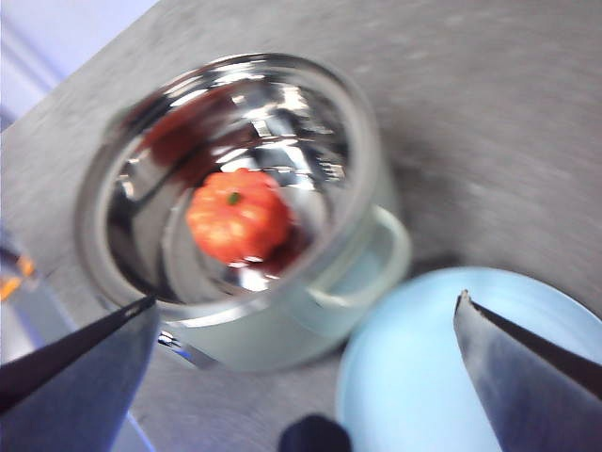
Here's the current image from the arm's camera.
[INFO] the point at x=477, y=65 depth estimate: 46.2 centimeters
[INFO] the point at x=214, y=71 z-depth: 36.3 centimeters
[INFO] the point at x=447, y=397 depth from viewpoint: 31.4 centimeters
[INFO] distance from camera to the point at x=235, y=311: 24.9 centimeters
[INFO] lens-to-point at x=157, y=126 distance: 37.0 centimeters
